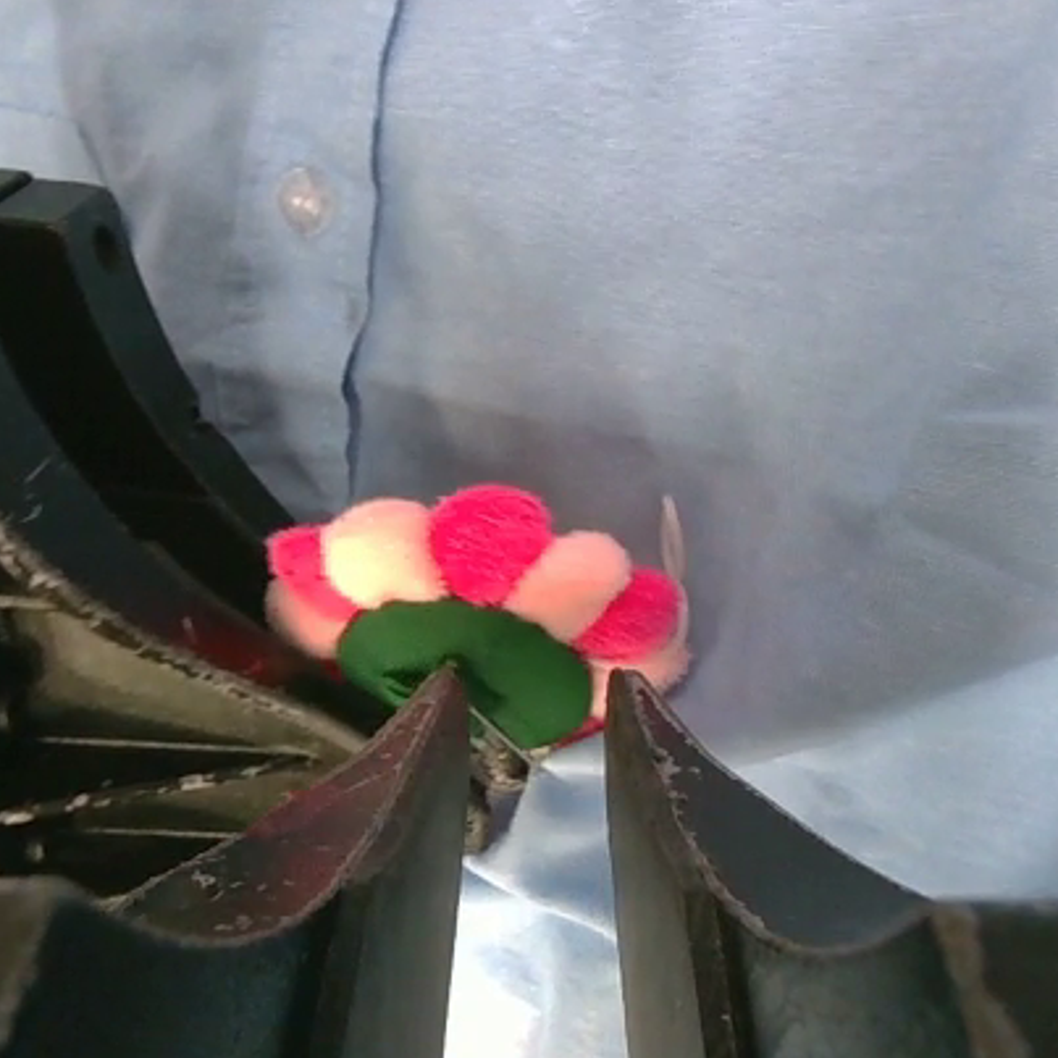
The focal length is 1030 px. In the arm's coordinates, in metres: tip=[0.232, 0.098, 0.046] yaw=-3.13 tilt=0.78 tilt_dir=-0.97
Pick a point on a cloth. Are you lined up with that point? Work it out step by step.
Cloth: pixel (943, 248)
Going straight down, the gripper lands at: (553, 674)
Offset right in the image ~ 0.046 m
Offset up in the image ~ 0.062 m
Image right, in the arm's axes = (cos(yaw), sin(yaw)) = (cos(-3.13), sin(-3.13)) = (-1.000, -0.012)
Image up, in the arm's axes = (-sin(yaw), cos(yaw)) = (0.012, -1.000)
Move = offset right * image right + offset up * image up = 0.046 * (-1.000, -0.012) + 0.062 * (0.012, -1.000) = (-0.045, -0.063) m
New position = tip + move = (0.232, 0.098) + (-0.045, -0.063) = (0.187, 0.035) m
Length of the move = sqrt((-0.045)**2 + (-0.063)**2) = 0.077 m
Lined up (within 0.02 m)? 0.077 >= 0.02, so no
